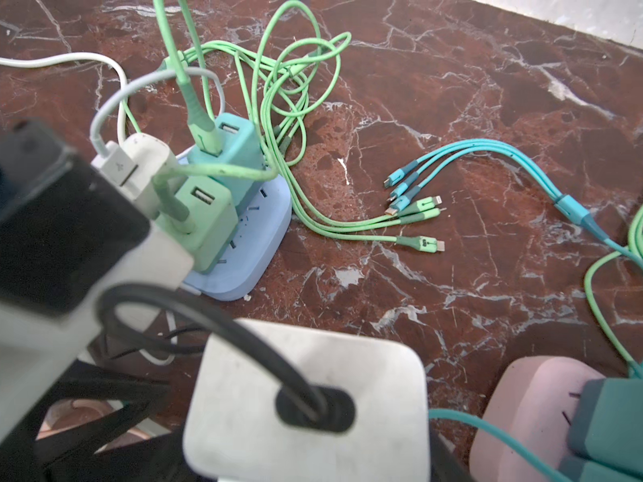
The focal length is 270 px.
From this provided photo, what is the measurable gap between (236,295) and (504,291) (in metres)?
0.20

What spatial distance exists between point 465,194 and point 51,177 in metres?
0.27

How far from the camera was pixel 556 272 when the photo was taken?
0.747ft

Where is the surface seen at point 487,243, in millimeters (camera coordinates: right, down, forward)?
(133, 2, 232)

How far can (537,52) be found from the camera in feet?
1.06

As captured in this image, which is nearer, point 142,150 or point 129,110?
point 142,150

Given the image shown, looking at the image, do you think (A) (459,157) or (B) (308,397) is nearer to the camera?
(B) (308,397)

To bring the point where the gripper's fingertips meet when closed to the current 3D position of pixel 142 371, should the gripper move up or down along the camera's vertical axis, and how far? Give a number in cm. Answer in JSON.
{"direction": "down", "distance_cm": 3.3}

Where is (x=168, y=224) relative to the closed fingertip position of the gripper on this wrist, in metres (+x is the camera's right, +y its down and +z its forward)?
(-0.069, -0.059, 0.038)

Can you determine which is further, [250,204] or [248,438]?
[250,204]

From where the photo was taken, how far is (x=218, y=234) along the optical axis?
149mm

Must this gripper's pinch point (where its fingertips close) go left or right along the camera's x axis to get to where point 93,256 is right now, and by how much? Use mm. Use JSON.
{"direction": "left", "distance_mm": 43}

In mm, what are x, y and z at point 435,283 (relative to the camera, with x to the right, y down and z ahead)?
(85, 31, 216)

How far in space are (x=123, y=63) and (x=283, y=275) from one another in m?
0.28

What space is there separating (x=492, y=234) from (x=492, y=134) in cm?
10.0

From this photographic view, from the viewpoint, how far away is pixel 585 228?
24.4 centimetres

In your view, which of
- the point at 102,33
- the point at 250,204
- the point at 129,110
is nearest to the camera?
the point at 250,204

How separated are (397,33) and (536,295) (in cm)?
28.7

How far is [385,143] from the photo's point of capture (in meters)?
0.26

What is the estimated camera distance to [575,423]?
15.7 cm

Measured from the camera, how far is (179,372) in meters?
0.18

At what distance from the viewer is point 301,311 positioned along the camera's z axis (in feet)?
0.66

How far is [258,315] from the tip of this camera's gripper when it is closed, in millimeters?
109

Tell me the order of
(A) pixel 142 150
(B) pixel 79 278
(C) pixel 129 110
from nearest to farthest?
1. (B) pixel 79 278
2. (A) pixel 142 150
3. (C) pixel 129 110

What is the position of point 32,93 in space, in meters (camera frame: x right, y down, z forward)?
(-0.292, -0.140, 0.253)

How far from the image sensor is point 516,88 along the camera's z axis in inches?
11.77

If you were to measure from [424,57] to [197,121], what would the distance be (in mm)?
280
